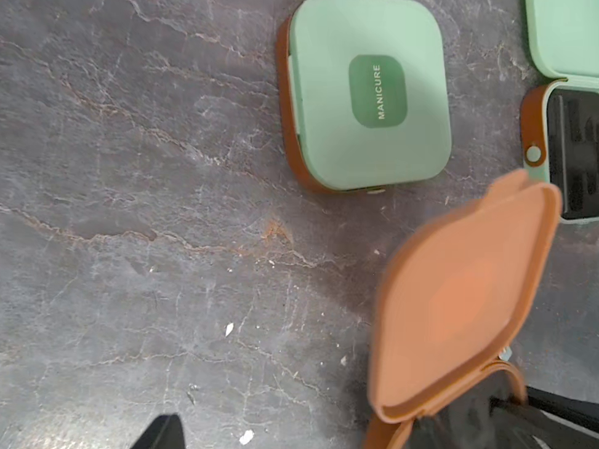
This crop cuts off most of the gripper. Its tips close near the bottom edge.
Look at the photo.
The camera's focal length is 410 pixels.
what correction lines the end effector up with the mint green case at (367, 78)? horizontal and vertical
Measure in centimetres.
4.5 right, 4.2 up
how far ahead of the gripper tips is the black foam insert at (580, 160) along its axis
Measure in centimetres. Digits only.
26.5
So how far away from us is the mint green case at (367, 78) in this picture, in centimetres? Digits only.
24.5
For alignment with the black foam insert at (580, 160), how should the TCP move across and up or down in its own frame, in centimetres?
24.4 right, 3.6 down
